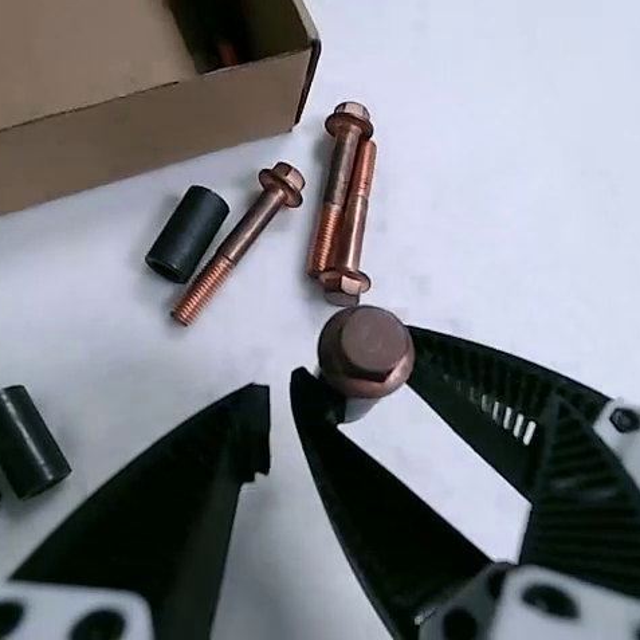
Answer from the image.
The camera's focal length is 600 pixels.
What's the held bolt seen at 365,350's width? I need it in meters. I'd estimate 0.020 meters.
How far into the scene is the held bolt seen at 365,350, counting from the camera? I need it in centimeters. Depth: 12.2 centimeters.
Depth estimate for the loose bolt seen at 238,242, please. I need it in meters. 0.229 meters or so.
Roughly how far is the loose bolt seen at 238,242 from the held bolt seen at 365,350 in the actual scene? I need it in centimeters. About 11.8 centimeters apart.
